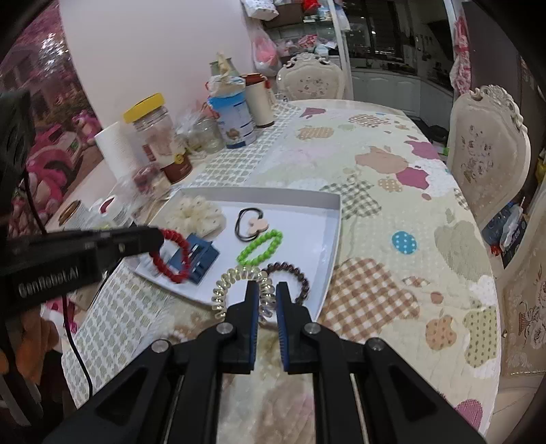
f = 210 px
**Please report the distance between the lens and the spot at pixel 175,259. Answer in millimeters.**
289 millimeters

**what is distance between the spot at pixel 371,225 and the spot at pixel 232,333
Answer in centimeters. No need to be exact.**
28 centimeters

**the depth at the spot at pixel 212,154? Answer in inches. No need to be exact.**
24 inches

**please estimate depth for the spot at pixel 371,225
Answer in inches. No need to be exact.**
11 inches

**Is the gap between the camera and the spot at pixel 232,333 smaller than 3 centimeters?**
no

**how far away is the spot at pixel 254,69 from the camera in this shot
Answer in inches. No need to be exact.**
44 inches

